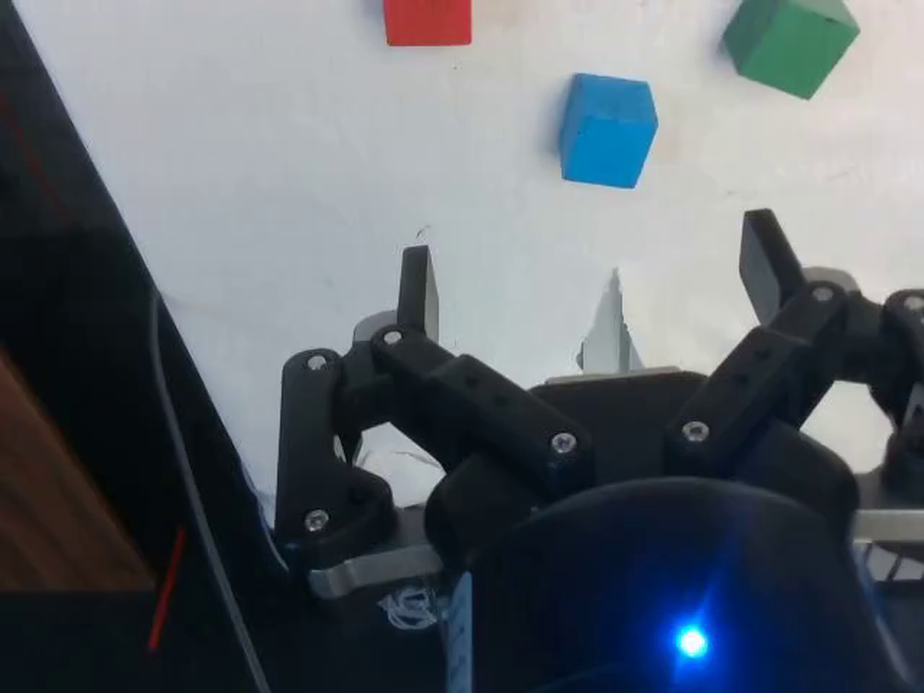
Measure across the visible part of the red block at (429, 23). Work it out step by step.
Real size ≈ 4.9 cm
Opposite edges: (384, 23), (471, 23)
Size in the image = 471 - 384 = 87 px
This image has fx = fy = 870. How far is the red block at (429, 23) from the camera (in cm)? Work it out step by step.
Distance = focal length · real size / size in the image = 870 · 4.9 / 87 = 49.0 cm
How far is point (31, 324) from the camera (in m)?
1.643
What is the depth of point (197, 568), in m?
1.169
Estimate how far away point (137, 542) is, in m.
1.182
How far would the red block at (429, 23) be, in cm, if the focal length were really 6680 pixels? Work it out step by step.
Distance = focal length · real size / size in the image = 6680 · 4.9 / 87 = 376.2 cm
